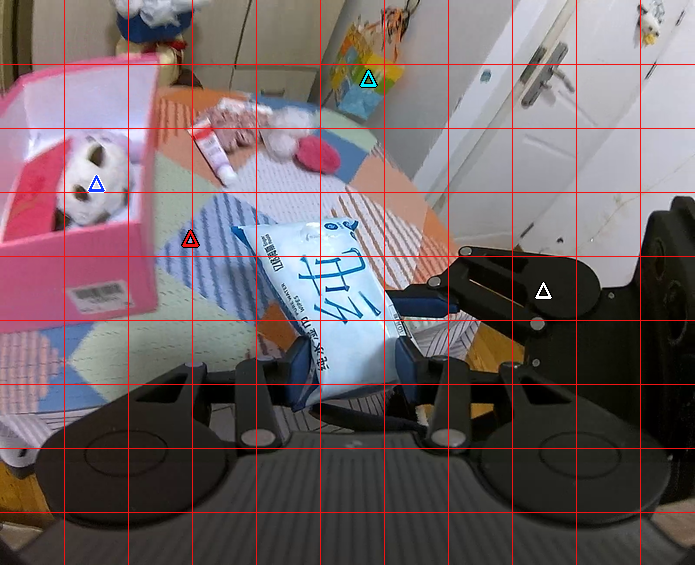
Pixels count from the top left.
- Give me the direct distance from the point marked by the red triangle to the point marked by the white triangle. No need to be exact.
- roughly 29 centimetres
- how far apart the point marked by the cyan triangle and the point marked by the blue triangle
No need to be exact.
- roughly 74 centimetres
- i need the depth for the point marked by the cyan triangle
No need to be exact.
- roughly 76 centimetres
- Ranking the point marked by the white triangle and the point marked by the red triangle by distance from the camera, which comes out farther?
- the point marked by the red triangle
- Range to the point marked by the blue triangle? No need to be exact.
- roughly 21 centimetres
